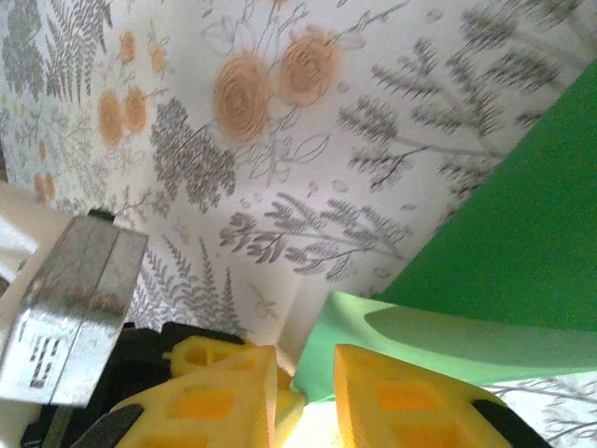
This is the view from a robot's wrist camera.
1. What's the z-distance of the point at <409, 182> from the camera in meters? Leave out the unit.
0.125
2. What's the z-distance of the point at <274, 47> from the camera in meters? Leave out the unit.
0.154
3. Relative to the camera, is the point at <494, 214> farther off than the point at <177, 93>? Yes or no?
no
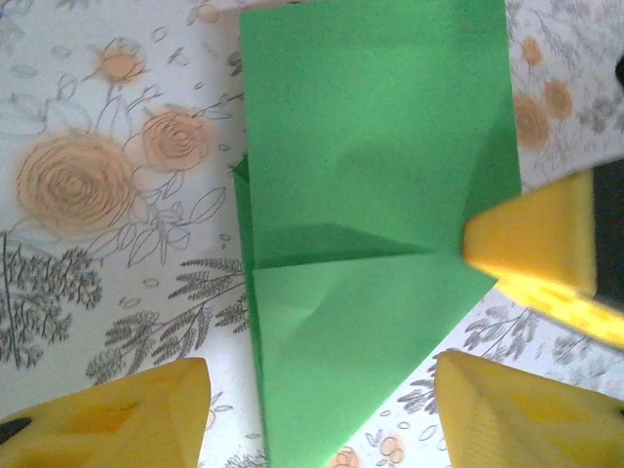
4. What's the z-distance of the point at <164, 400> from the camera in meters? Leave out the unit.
0.070
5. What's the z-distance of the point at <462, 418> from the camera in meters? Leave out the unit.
0.078
